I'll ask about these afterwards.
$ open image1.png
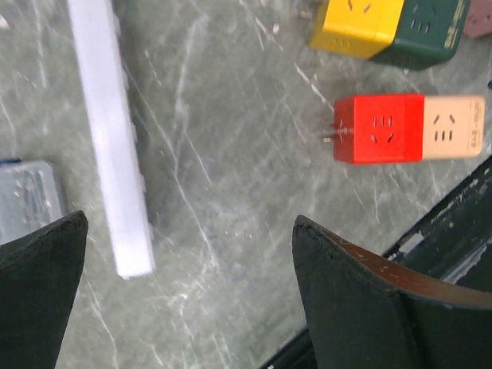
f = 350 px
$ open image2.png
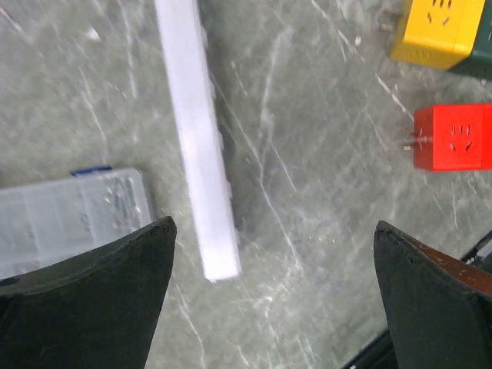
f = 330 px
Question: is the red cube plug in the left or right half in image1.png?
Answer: Right

